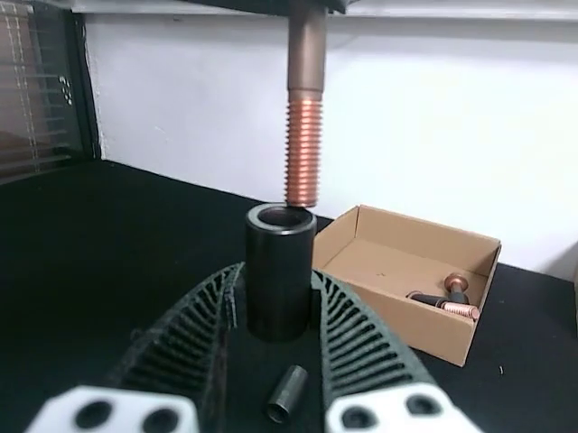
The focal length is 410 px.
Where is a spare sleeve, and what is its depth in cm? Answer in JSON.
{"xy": [286, 394], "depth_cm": 25.7}
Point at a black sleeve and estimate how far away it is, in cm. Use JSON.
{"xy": [279, 299], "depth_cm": 11.3}
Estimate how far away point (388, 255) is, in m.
0.436
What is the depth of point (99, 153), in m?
0.715
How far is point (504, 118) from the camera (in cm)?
39.4
